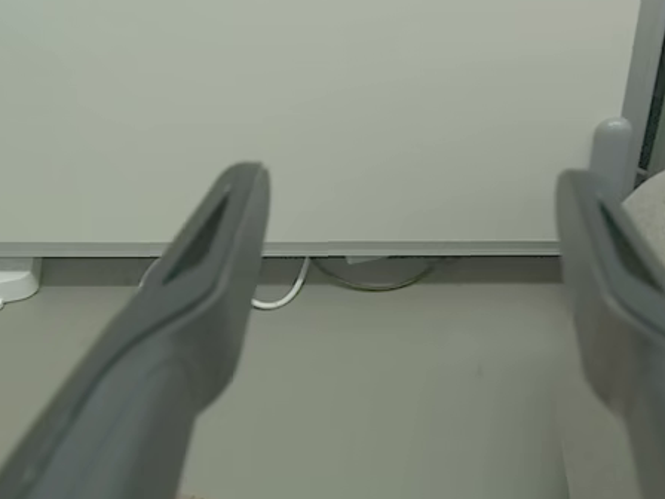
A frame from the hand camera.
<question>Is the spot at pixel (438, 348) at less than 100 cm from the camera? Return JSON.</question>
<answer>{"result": true}</answer>
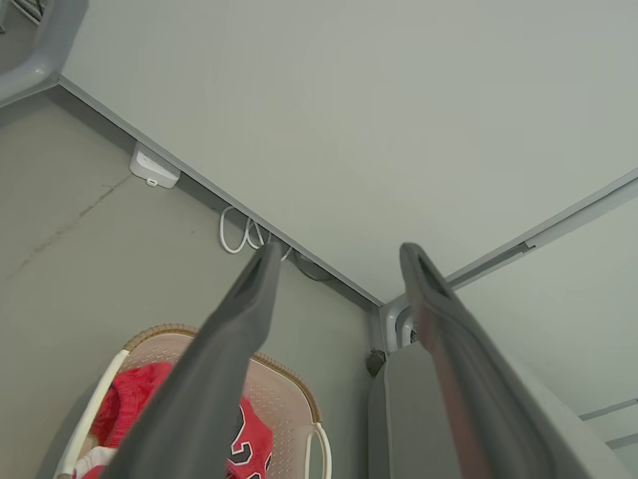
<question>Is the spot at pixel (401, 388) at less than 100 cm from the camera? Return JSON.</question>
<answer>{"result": true}</answer>
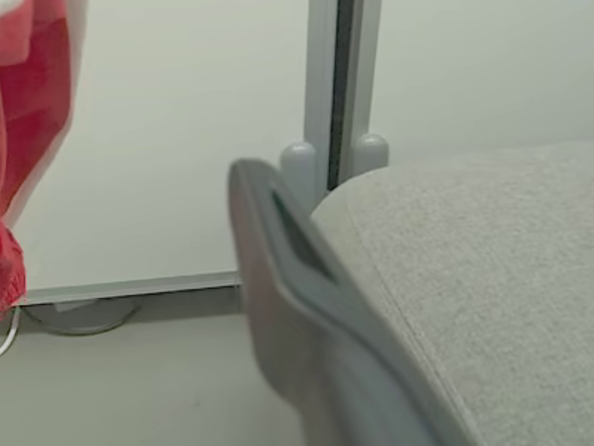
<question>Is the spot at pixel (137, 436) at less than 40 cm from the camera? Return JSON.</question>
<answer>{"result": false}</answer>
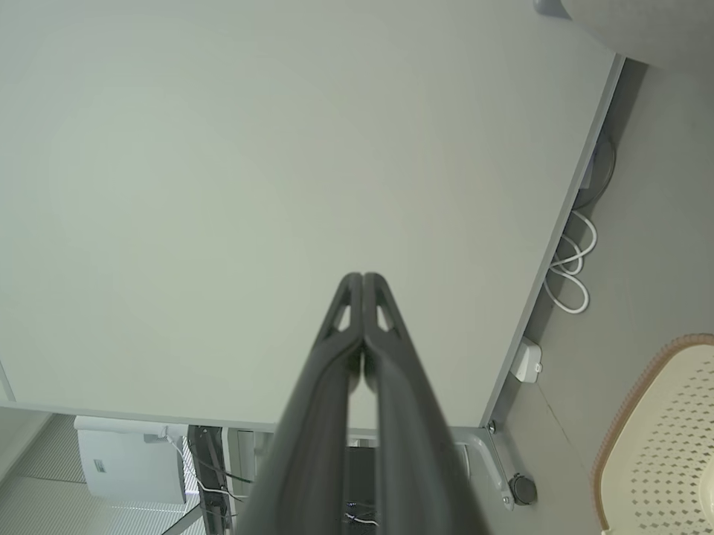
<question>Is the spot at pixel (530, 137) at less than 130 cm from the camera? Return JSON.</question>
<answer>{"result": true}</answer>
